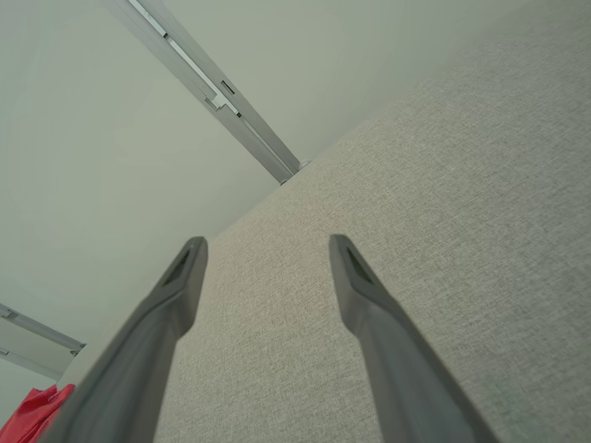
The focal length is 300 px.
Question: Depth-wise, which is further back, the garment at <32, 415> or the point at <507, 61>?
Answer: garment at <32, 415>

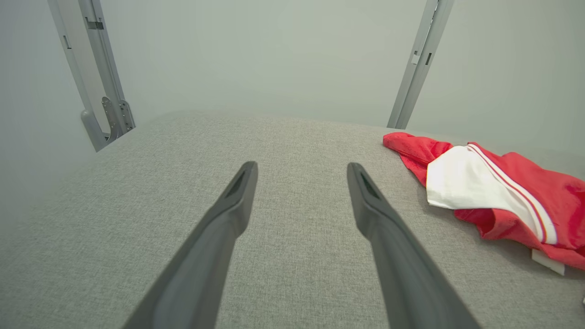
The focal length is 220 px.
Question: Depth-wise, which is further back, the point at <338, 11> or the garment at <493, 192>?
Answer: point at <338, 11>

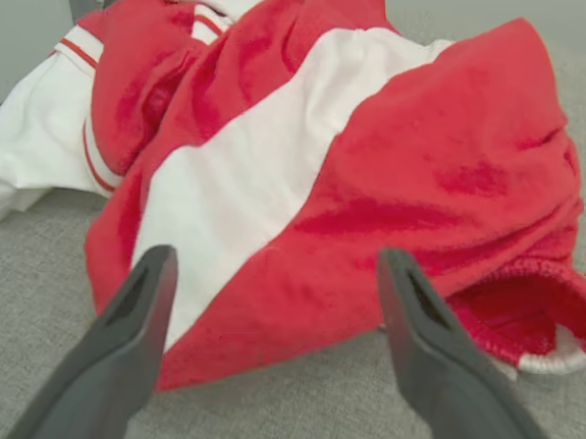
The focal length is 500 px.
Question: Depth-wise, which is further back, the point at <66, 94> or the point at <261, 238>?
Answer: point at <66, 94>

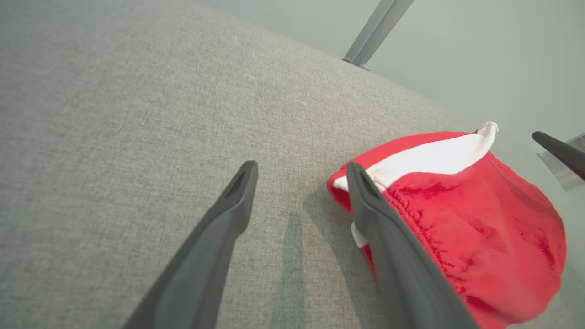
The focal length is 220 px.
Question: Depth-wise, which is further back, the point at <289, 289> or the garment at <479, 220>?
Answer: garment at <479, 220>

